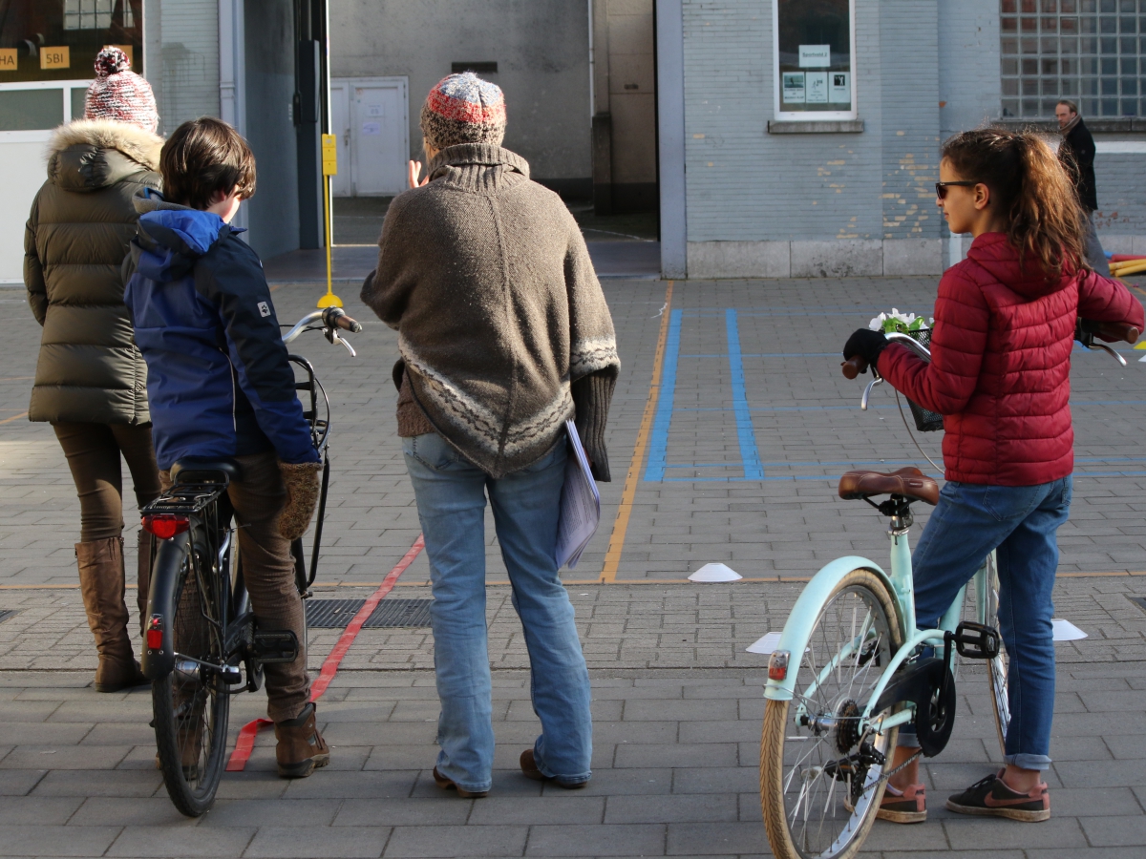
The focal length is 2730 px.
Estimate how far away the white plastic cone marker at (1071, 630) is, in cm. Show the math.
Opposite edges: (1053, 635), (1087, 635)
Physical size across the view ~ 12.3 cm
Apparent size = 1087 - 1053 = 34 px
Distance = focal length * physical size / apparent size = 2730 * 12.3 / 34 = 987.6 cm
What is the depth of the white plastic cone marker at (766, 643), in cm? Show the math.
Opposite edges: (751, 652), (781, 632)
Physical size across the view ~ 12.9 cm
Apparent size = sqrt((781 - 751)**2 + (652 - 632)**2) = 36 px
Distance = focal length * physical size / apparent size = 2730 * 12.9 / 36 = 978.2 cm
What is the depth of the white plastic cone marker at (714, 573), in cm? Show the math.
Opposite edges: (687, 578), (741, 578)
Physical size across the view ~ 22.9 cm
Apparent size = 741 - 687 = 54 px
Distance = focal length * physical size / apparent size = 2730 * 22.9 / 54 = 1157.7 cm
